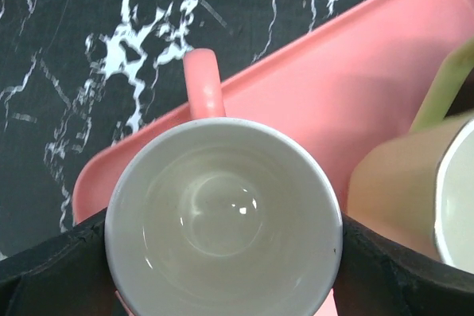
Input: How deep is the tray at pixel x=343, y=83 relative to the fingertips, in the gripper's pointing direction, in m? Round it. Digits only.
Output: 0.11
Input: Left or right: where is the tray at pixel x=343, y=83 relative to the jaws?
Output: right
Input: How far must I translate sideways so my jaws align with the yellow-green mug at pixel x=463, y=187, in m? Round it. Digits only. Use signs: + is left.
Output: -0.10
